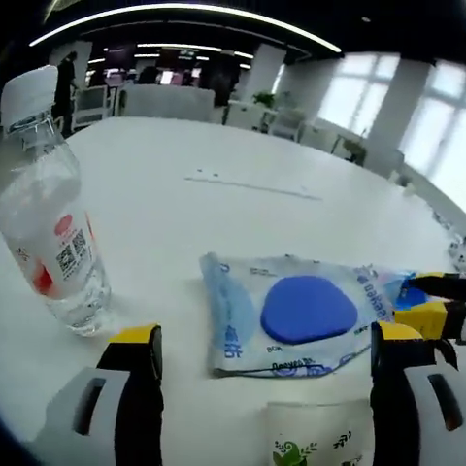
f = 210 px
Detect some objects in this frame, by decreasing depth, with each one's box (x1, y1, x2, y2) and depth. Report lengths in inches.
white chair: [300, 124, 339, 153], 116.4 in
green potted plant: [252, 91, 275, 109], 112.7 in
white chair: [268, 109, 305, 142], 107.0 in
white chair: [224, 101, 265, 131], 102.5 in
white chair: [120, 84, 215, 122], 31.6 in

